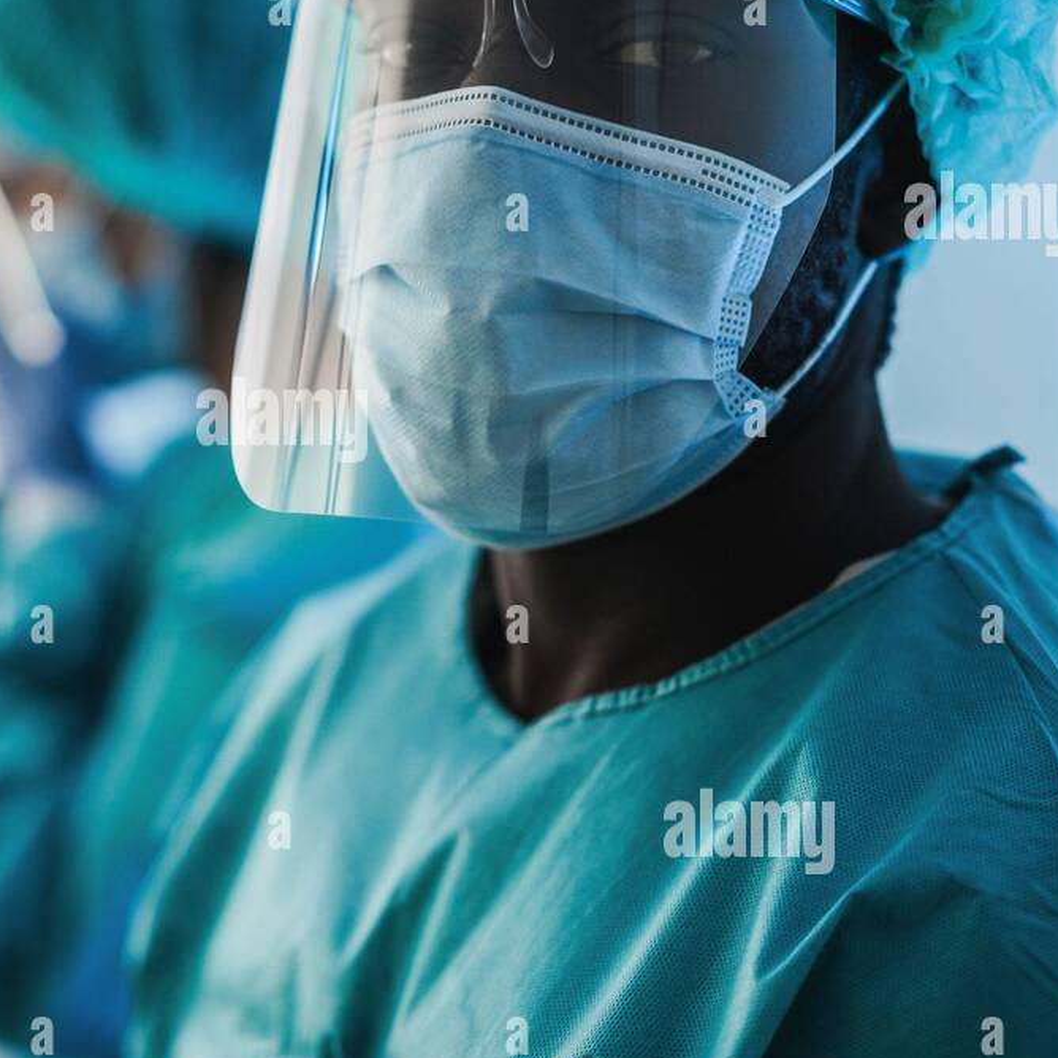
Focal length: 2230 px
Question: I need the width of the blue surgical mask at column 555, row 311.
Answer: 0.157 m.

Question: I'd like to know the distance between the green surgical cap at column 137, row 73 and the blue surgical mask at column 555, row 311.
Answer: 0.490 m.

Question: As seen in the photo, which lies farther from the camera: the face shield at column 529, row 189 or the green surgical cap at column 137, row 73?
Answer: The green surgical cap.

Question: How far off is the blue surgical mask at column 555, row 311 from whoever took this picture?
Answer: 0.714 m.

